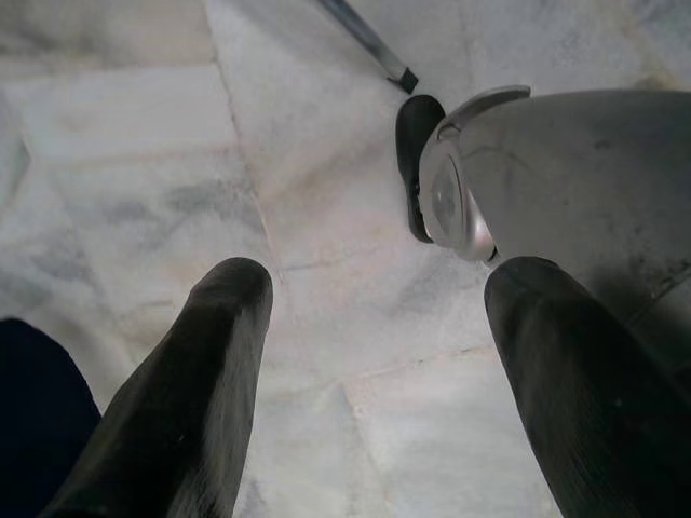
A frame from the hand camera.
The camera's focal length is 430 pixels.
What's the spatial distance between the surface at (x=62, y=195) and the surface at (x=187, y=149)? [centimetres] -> 20.3
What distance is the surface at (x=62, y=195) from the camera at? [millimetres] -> 612
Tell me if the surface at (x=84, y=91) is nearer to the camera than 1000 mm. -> yep
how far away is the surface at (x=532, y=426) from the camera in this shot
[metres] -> 0.082
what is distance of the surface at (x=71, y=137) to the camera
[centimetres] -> 58.5
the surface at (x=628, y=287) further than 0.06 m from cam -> yep
